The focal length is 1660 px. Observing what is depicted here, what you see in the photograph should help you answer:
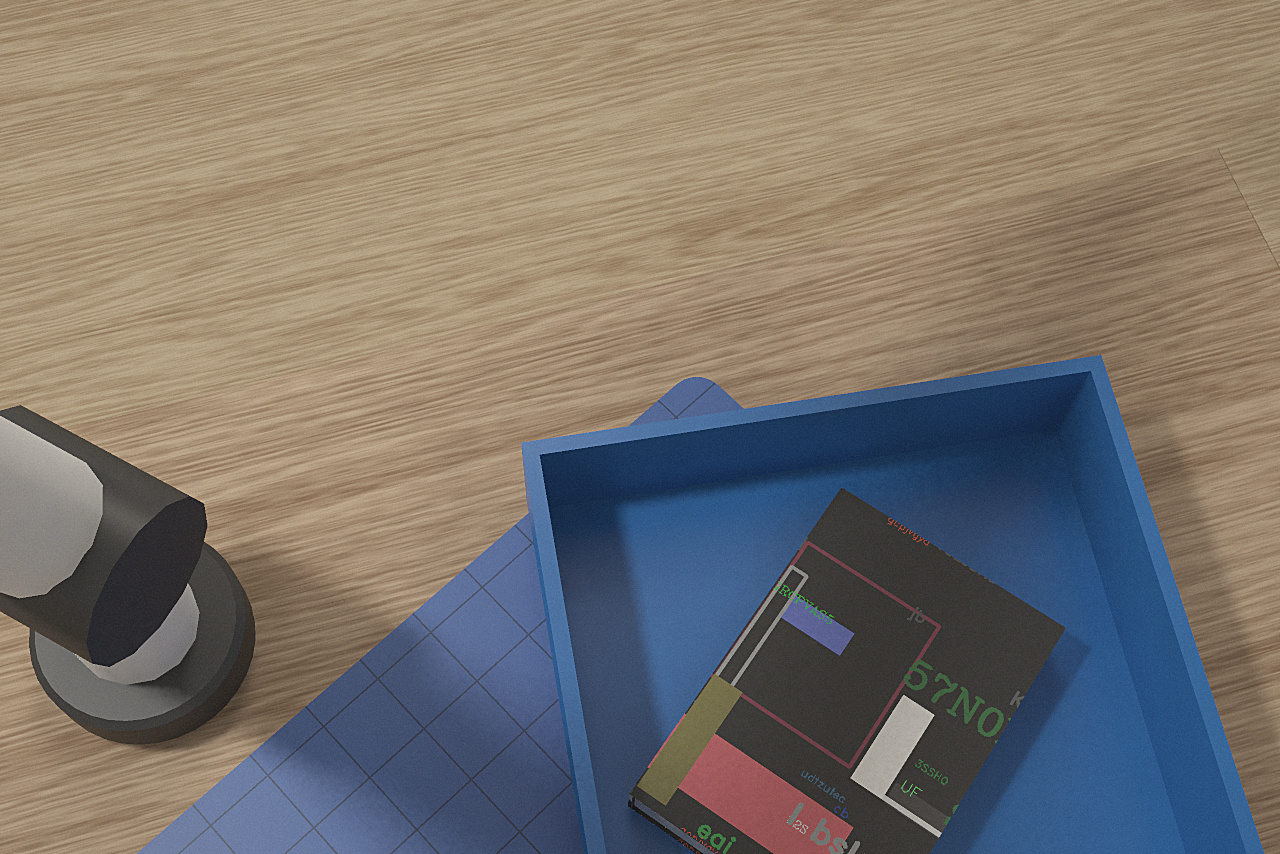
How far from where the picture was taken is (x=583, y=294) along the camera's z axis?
185.2cm

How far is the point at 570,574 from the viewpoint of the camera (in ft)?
2.861

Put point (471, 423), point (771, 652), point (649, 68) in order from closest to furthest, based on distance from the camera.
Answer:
1. point (771, 652)
2. point (471, 423)
3. point (649, 68)

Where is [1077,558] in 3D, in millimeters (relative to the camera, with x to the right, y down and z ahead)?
(232, 70, 884)

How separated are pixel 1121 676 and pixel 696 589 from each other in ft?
0.732

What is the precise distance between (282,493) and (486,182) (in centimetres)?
106.7

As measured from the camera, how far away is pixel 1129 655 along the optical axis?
2.806ft

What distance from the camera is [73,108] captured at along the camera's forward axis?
1.936 metres

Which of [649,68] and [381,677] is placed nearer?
[381,677]

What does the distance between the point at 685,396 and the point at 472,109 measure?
3.650ft

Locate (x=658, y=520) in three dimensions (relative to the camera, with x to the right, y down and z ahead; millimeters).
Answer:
(10, 50, 886)

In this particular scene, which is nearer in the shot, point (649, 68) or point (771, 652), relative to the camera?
point (771, 652)

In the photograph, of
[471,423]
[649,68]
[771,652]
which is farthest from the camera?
[649,68]

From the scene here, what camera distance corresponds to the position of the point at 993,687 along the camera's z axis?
2.699 feet

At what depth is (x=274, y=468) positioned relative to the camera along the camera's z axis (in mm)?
897

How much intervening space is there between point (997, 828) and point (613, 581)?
22.9 cm

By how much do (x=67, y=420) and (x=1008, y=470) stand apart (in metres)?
1.187

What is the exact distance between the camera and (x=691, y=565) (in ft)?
2.874

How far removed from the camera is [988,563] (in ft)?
2.890

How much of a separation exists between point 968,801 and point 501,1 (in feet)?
4.658

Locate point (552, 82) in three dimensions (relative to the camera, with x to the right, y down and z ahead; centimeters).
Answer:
(-10.4, -40.8, 197.0)

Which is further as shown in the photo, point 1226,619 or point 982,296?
point 982,296

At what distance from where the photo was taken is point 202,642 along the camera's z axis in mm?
820
